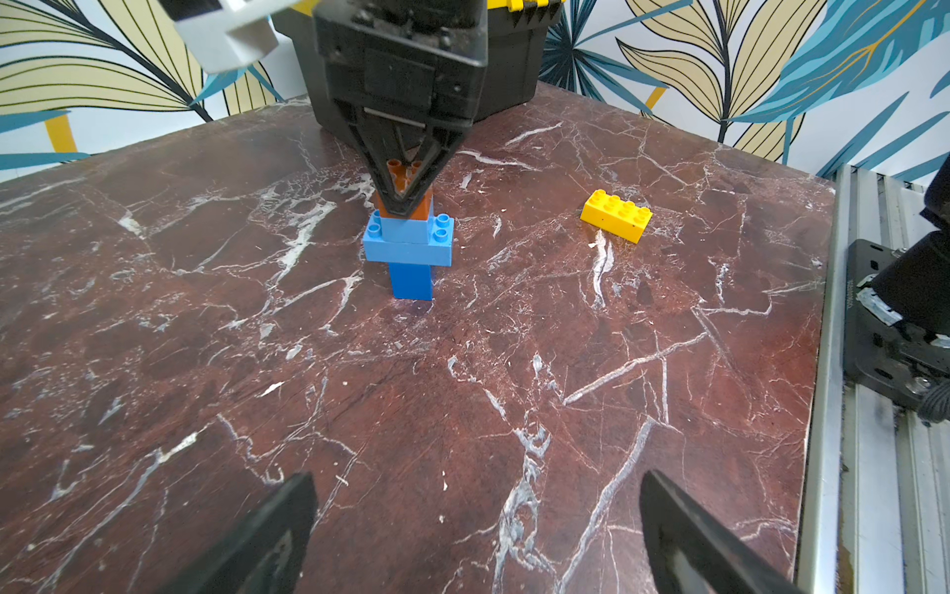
In the image from the wrist camera, what shift lines the gripper up on the yellow brick? (in cm) Say it as you would aloud. Right fourteen centimetres, up zero centimetres
How far in front of the end effector tip, along its axis, is the yellow brick? (in cm) Say it as you would aloud. Twenty-eight centimetres
